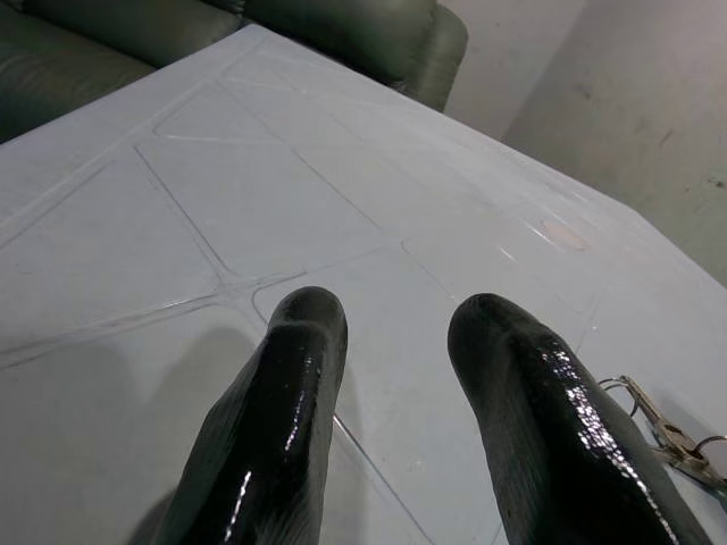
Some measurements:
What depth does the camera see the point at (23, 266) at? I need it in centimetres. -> Approximately 12.9 centimetres.
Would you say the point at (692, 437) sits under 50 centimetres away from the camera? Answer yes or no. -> Yes.
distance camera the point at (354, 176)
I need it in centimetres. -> Approximately 32.2 centimetres.
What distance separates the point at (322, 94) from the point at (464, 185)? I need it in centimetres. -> Approximately 18.0 centimetres.
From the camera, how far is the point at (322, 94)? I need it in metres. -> Approximately 0.483 metres.
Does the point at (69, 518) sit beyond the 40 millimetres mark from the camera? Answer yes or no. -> Yes.
